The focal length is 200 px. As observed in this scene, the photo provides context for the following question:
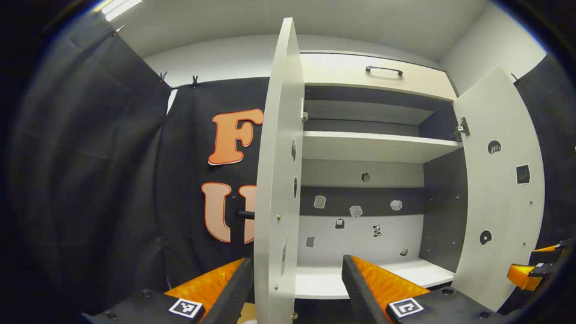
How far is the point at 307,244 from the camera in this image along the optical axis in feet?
2.098

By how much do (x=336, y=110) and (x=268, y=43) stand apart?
1294 millimetres

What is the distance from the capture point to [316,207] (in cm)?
67.0

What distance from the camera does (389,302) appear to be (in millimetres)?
62

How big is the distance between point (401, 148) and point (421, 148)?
0.072 metres

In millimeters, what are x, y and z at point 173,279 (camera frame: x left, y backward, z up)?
(672, -757, -746)

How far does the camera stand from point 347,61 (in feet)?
1.830

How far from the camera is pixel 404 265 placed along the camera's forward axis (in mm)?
532

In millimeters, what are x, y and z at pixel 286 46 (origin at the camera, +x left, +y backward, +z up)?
(5, -242, 197)

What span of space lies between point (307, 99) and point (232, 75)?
3.331ft

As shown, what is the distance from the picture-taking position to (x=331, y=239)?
0.637 meters

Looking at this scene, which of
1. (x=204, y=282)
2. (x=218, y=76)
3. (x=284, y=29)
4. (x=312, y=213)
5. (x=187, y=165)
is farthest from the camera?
(x=218, y=76)

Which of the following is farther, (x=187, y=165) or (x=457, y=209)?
(x=187, y=165)

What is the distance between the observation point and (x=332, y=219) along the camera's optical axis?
655 millimetres

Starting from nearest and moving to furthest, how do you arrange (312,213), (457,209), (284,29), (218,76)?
(284,29), (457,209), (312,213), (218,76)

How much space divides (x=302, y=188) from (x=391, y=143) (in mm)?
359

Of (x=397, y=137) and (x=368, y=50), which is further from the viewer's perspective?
(x=368, y=50)

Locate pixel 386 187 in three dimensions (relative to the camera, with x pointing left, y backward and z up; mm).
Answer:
(-379, -664, -107)

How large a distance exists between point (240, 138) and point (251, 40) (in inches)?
50.55

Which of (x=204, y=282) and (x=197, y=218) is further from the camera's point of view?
(x=197, y=218)

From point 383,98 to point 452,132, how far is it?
0.281 meters

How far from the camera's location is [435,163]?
22.29 inches

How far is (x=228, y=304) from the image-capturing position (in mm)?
74
